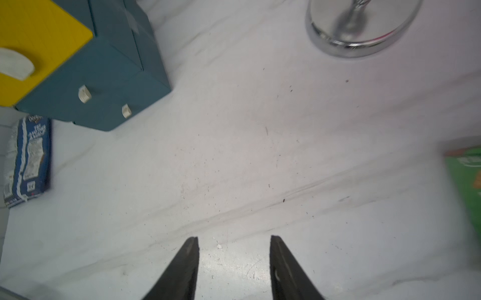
Tell me if the drawer at column 99, row 68 is wider than 5.5 cm.
=> yes
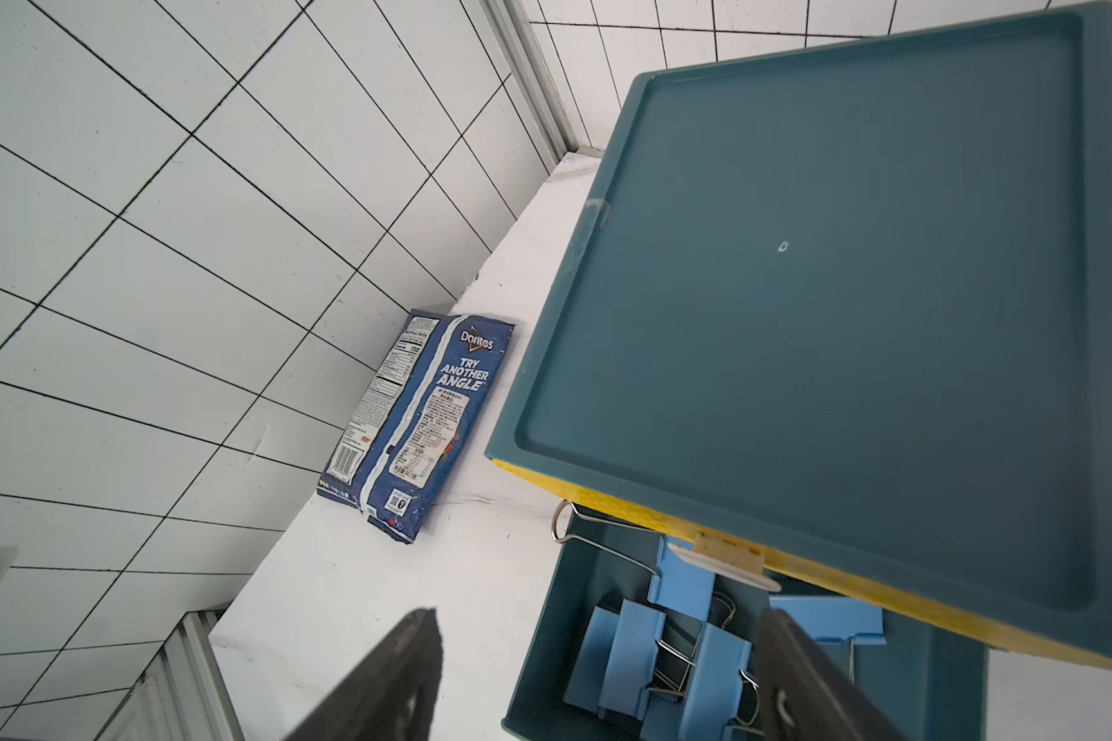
Tell me if the blue clip at column 640, row 622 is wider than 1 cm.
=> yes
